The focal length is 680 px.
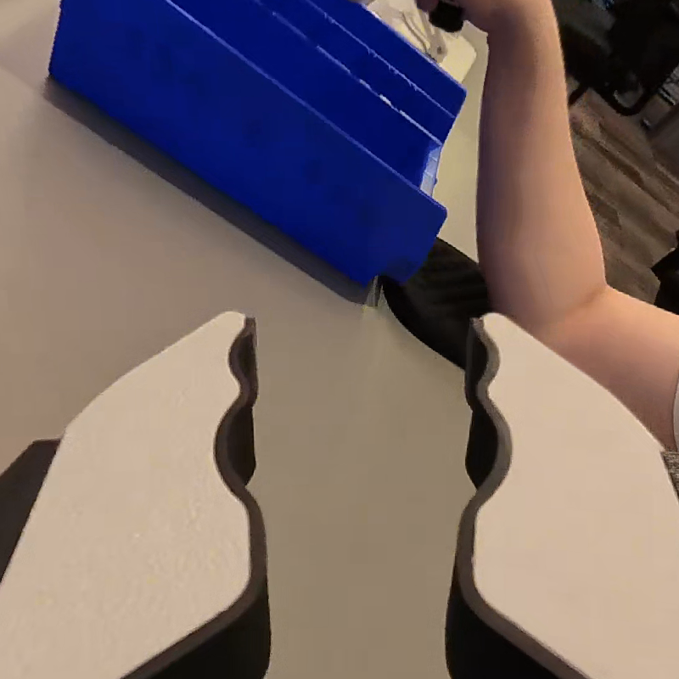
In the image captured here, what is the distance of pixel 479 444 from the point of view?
0.341ft

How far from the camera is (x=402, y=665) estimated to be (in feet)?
1.183

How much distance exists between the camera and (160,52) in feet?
1.439

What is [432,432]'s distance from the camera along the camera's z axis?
19.09 inches

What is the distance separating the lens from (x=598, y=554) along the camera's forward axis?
0.075 m

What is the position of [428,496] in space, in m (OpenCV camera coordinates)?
(0.061, 0.105, 0.445)

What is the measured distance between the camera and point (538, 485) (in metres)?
0.085

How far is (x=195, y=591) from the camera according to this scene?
0.072 meters

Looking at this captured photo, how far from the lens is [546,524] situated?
0.261 feet

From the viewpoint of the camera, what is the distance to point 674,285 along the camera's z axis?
2.924ft
